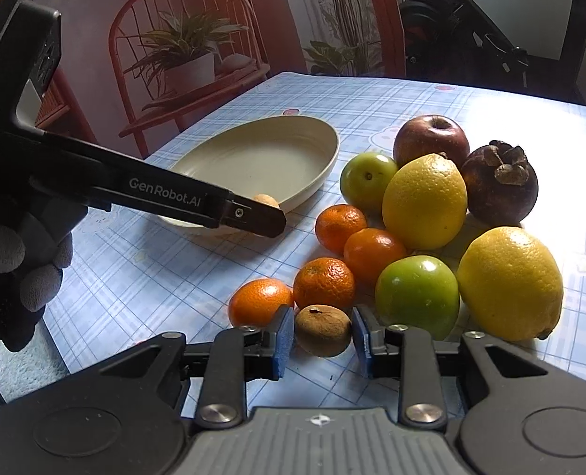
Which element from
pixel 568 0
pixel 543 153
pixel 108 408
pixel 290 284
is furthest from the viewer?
pixel 568 0

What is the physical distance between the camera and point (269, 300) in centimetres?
19.5

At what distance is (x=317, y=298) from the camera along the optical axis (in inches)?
7.69

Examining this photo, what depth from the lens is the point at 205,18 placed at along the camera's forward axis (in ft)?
2.539

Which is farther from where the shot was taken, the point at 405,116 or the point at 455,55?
the point at 455,55

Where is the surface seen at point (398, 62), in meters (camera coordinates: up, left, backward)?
(0.611, -0.357, -1.072)

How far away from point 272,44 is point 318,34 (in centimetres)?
15.0

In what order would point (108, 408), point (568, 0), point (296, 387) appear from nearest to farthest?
point (108, 408)
point (296, 387)
point (568, 0)

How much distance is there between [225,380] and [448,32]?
47.60 inches

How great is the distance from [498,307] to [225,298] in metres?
0.180

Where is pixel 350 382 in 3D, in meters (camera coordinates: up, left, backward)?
(-0.078, -0.030, -0.177)

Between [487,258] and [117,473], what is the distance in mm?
168

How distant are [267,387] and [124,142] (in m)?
0.879

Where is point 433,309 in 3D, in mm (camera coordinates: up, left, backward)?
(-35, -67, -157)

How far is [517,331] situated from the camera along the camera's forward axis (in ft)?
0.462

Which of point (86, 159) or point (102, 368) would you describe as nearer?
point (102, 368)

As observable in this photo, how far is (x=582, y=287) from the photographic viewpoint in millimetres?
164

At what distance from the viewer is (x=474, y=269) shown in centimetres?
15.8

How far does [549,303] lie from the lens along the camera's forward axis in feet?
0.430

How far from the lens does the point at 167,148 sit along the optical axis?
50.6 centimetres

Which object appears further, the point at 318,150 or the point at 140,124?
the point at 140,124

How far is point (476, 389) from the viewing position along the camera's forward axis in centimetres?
6.6

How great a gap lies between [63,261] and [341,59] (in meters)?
1.048
